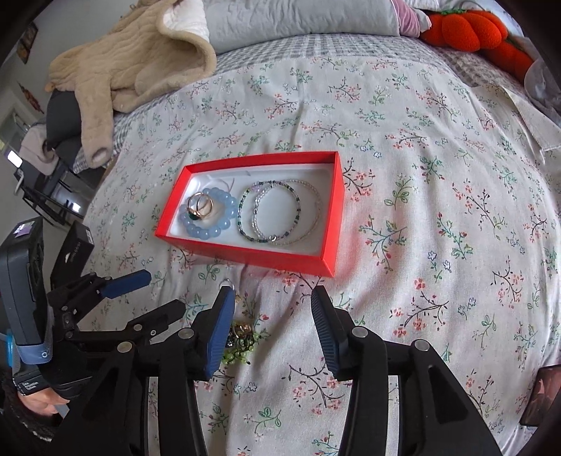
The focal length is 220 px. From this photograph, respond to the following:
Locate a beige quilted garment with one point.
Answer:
(133, 66)

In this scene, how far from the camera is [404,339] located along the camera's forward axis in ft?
0.458

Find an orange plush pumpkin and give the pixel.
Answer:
[470, 31]

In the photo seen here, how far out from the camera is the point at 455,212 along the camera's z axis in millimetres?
161

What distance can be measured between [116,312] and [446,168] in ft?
1.544

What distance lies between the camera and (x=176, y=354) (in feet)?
0.206

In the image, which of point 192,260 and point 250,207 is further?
point 192,260

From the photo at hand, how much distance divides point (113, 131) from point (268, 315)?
91.7 cm

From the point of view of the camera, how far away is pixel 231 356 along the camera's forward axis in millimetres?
176

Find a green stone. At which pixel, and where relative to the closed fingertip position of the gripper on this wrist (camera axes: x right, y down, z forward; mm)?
[194, 216], offset (-83, -58, 82)

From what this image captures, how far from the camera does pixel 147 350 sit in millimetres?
67

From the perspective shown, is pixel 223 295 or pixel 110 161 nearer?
pixel 223 295

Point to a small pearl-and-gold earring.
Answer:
[228, 283]

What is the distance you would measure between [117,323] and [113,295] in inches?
4.44

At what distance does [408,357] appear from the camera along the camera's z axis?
2.43 inches

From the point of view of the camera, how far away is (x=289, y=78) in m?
0.313

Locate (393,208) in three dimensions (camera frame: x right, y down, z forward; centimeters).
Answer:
(11.6, -2.8, 18.6)

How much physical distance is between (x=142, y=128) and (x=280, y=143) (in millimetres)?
485

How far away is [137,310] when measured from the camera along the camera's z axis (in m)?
0.235

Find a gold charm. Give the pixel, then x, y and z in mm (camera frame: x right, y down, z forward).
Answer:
(242, 340), at (-29, 93, 178)

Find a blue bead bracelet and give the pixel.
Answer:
(230, 207)

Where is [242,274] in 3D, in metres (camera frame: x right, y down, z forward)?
(-0.032, 0.038, 0.214)

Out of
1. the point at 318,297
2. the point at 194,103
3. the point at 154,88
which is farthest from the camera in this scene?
the point at 154,88
